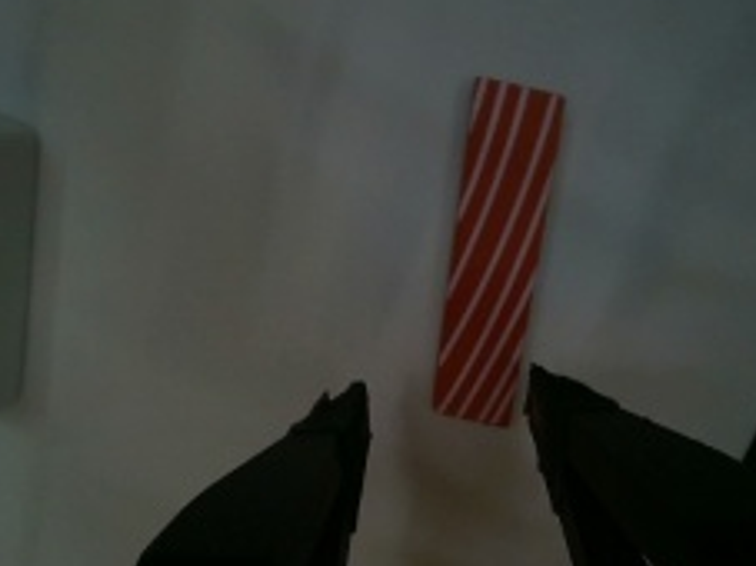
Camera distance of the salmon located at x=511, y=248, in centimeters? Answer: Approx. 15.4 centimeters.
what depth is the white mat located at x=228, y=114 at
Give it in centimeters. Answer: Approx. 15.4 centimeters.
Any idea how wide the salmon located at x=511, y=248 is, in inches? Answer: Approx. 1.0 inches.
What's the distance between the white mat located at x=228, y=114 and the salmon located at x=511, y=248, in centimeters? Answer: Approx. 8.8 centimeters.
